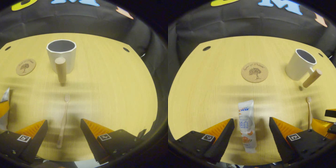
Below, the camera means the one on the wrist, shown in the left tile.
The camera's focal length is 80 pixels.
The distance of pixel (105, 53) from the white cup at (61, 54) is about 267 mm.
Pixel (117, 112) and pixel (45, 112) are 218 mm apart.
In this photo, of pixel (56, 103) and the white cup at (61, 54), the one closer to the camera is the white cup at (61, 54).
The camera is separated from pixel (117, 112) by 211 mm.
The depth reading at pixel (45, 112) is 168 mm.
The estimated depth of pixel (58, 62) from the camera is 131 mm.
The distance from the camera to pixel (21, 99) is 165 mm.
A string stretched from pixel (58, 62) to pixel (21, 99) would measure 174 mm.
